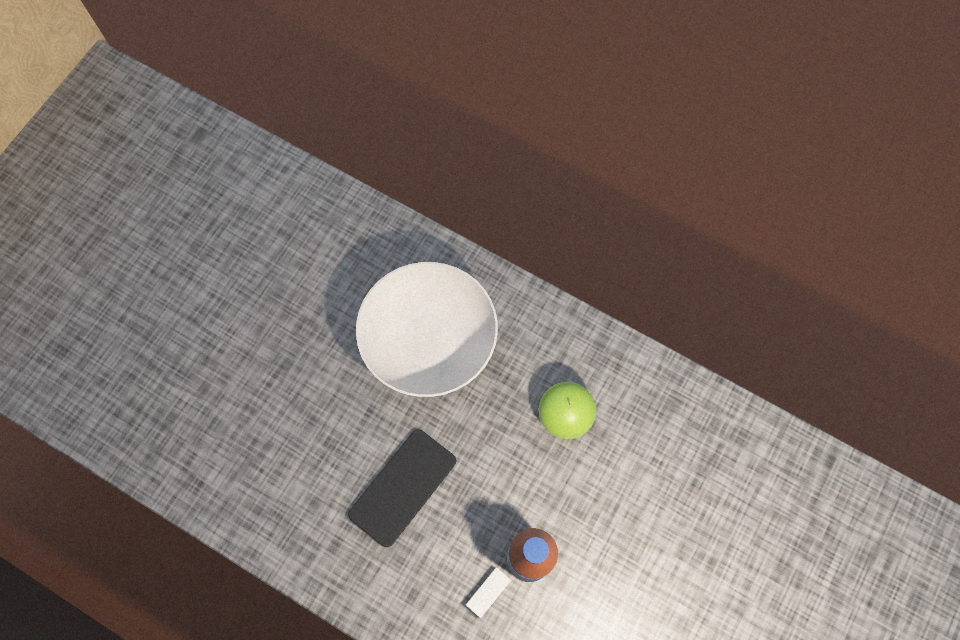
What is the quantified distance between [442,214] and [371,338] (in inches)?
35.97

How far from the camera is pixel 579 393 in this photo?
1.215 metres

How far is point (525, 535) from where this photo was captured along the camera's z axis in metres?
1.104

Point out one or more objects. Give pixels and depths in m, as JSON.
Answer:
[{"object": "bottle", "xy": [532, 555], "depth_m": 1.064}, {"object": "phone", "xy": [402, 488], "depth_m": 1.233}]

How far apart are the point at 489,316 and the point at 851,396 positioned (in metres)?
1.109

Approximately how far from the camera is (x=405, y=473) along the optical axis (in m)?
1.240

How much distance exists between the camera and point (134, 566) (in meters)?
1.890

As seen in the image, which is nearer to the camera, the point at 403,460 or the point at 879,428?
the point at 403,460

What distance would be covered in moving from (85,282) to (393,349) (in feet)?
1.549

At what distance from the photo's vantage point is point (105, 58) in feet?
4.791

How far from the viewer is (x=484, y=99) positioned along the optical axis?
7.370 feet

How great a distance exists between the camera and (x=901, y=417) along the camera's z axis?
1991mm

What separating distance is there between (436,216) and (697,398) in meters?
1.021

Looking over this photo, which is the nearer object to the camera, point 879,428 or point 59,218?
point 59,218

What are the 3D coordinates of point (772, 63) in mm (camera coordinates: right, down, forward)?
(739, -648, 2280)

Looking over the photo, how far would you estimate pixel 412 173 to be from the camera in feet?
7.156

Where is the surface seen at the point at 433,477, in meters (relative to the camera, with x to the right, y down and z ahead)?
(-0.064, 0.216, 1.238)

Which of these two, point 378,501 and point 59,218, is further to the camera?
point 59,218
